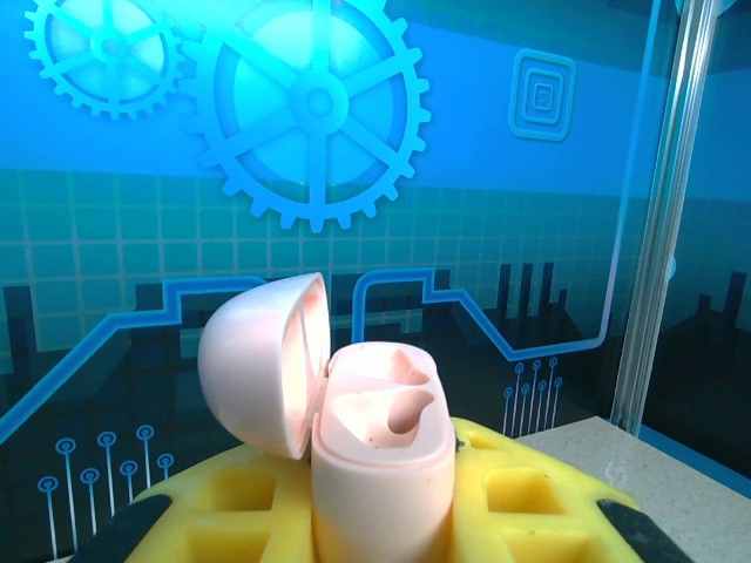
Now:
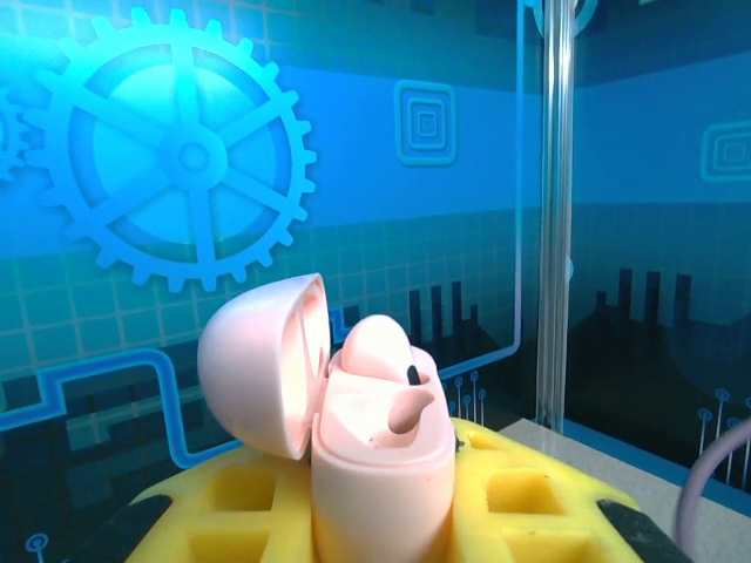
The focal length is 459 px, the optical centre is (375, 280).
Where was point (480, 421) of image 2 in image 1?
[552, 411]
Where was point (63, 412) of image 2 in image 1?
[179, 321]
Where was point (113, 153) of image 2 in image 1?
[250, 89]
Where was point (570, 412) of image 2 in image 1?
[649, 417]
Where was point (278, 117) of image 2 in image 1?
[400, 73]
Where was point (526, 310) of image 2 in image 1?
[616, 304]
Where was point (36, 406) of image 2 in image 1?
[159, 311]
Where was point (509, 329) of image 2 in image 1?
[596, 320]
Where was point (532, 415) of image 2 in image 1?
[606, 414]
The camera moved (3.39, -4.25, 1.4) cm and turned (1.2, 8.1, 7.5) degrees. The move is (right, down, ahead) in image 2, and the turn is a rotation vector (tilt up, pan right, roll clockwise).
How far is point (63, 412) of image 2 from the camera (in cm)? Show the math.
In image 1: (179, 321)
Lens distortion: small
With the camera's turn undone = (179, 321) rotated by (-1.2, -8.1, -7.5) degrees = (105, 366)
Parallax in y = 366 - 412 = -46 px
Pixels from centre = 366 - 280 = 86 px
Depth = (focal length × move down - pixels from centre × move ahead) / parallax = (459 × (-4.25) - 86 × 1.4) / (-46) = (-1950.75 - 120.4) / (-46) = -2071.15 / (-46) = 45.0 cm
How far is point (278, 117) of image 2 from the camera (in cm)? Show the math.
In image 1: (400, 73)
Lens distortion: small
With the camera's turn undone = (400, 73) rotated by (-1.2, -8.1, -7.5) degrees = (309, 86)
Parallax in x = 309 - 278 = 31 px
Pixels from centre = 309 - 375 = -66 px
Depth = (focal length × move right - pixels from centre × move ahead) / parallax = (459 × 3.39 - (-66) × 1.4) / 31 = (1556.01 - (-92.4)) / 31 = 1648.41 / 31 = 53.2 cm
